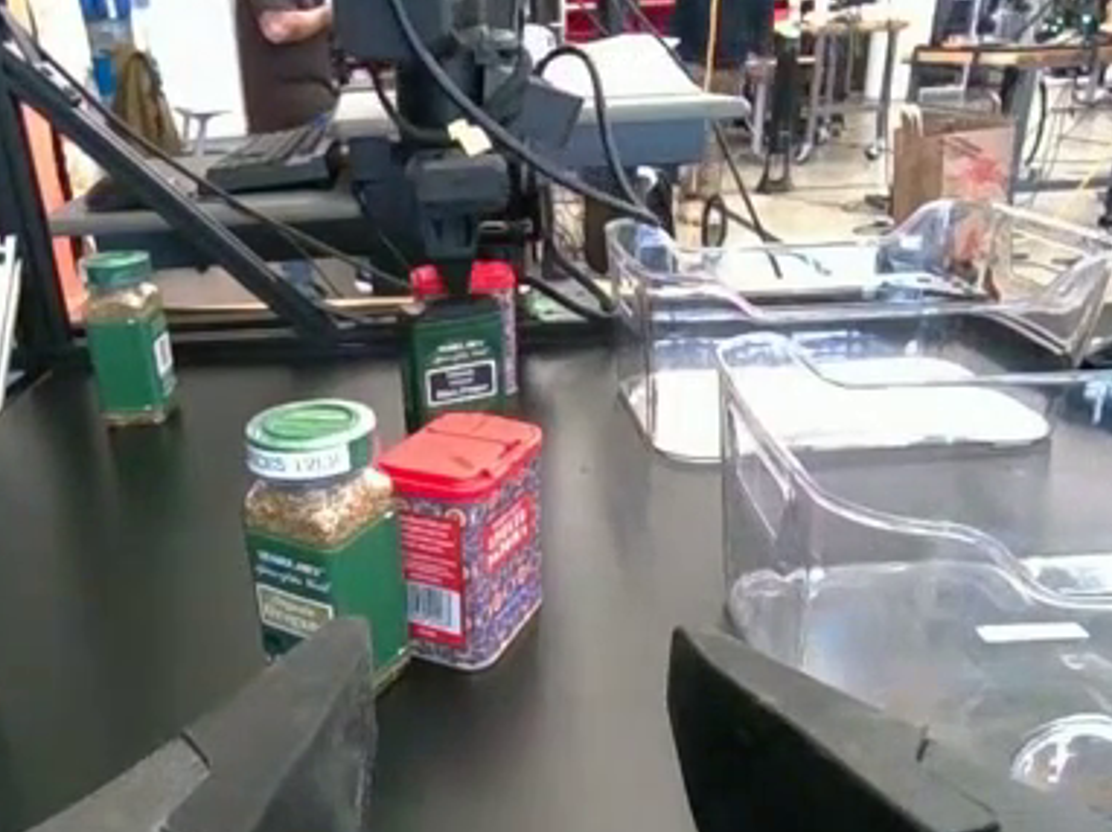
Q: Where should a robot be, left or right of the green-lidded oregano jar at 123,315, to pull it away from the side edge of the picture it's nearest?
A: right
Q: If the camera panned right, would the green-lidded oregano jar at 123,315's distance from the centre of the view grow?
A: yes
